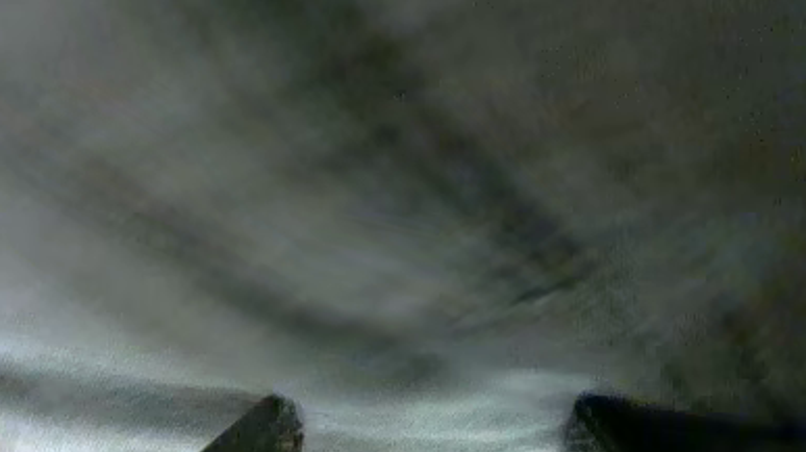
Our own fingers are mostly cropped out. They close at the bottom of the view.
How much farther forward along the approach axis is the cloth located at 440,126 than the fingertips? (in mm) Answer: 9 mm
